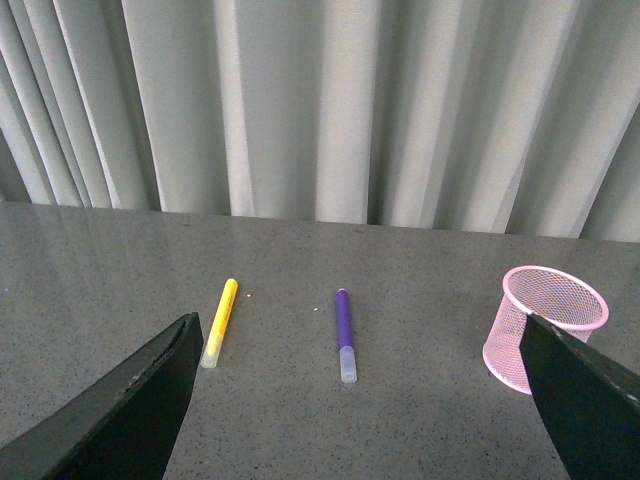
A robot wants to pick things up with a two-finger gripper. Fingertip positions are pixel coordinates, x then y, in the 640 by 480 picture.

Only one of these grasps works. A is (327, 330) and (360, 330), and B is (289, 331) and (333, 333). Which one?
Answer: A

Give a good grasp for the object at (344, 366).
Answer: [[328, 333], [361, 333]]

